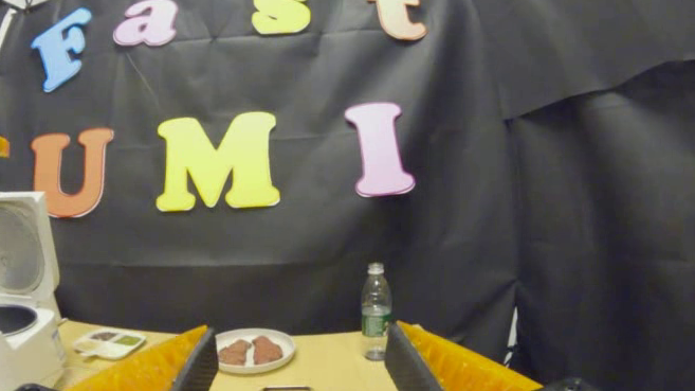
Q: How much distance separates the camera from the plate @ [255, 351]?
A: 63.0 cm
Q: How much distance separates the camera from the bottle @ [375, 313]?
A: 63.1 cm
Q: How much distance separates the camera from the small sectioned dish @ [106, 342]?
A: 57.6 cm
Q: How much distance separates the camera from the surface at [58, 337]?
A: 39.3 cm
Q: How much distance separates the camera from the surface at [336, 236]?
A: 90.1 cm
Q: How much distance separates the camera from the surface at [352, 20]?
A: 97.8 cm
